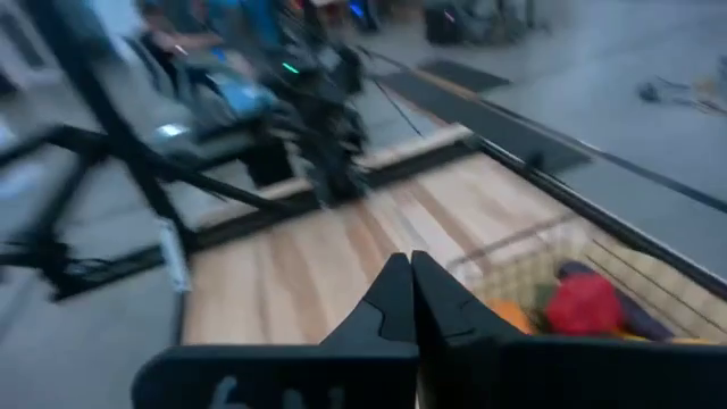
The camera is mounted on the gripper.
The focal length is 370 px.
**How far into the scene is the surface at column 482, row 263, counting from the camera? Roughly is fine. Write numbers in words.**
Sixty-three centimetres

**does the surface at column 668, row 266 exceed 20 centimetres in distance from the camera**
Yes

**Depth reading at the surface at column 579, row 245? Roughly is fine. Write numbers in words.**
Sixty-one centimetres

**What is the depth value of the surface at column 118, row 310? Roughly is fine. Write numbers in words.**
Two hundred fifteen centimetres

